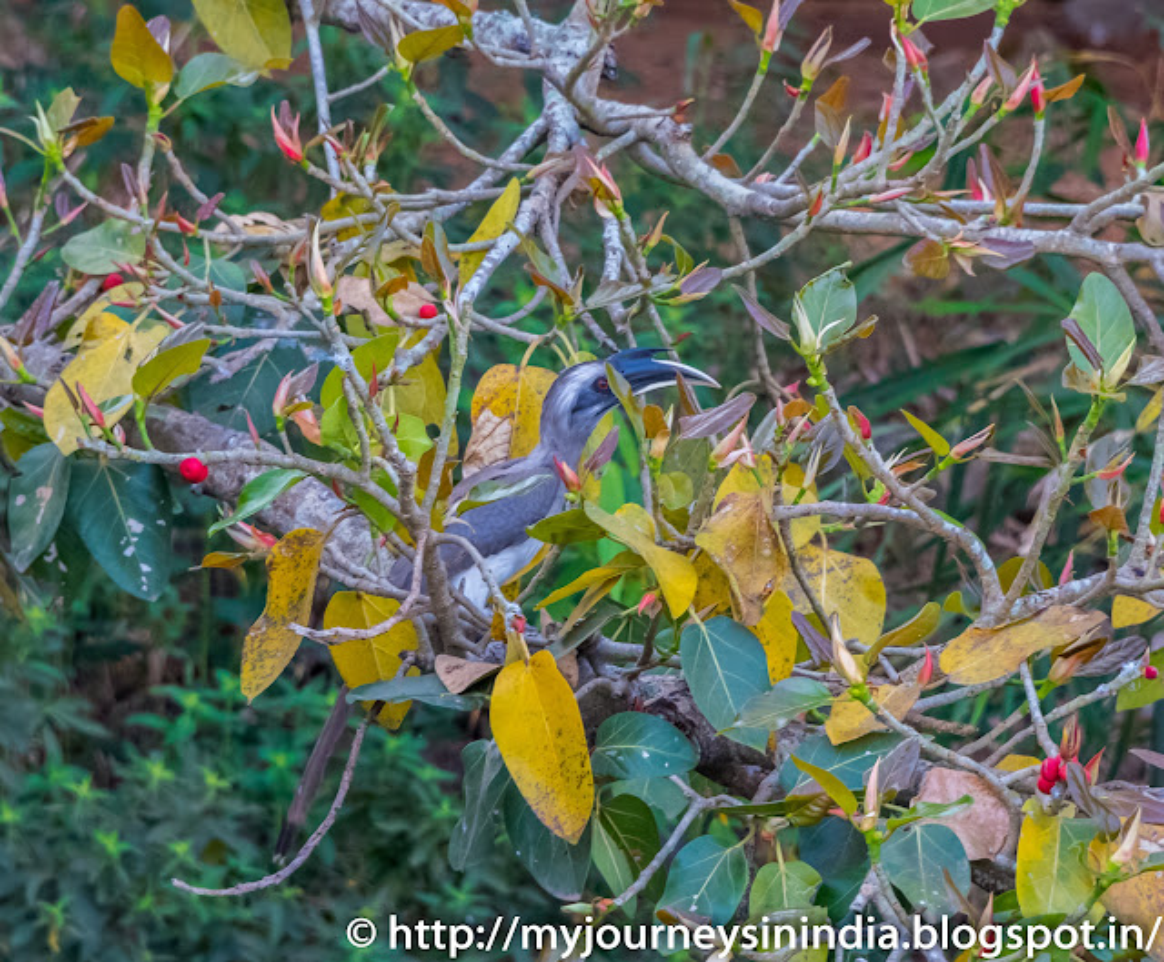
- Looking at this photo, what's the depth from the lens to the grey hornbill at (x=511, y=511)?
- About 1.73 metres.
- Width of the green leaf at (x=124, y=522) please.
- About 0.07 metres.
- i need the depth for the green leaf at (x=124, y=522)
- About 1.50 metres.
